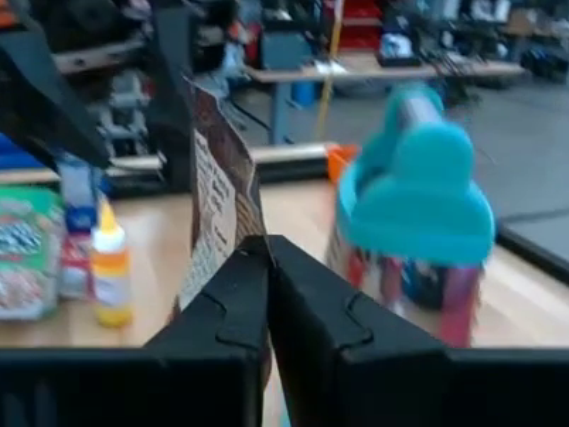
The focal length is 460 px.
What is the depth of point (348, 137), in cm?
391.3
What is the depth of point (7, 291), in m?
0.412
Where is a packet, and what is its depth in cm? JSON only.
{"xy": [19, 229], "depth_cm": 42.8}
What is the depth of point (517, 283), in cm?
51.5
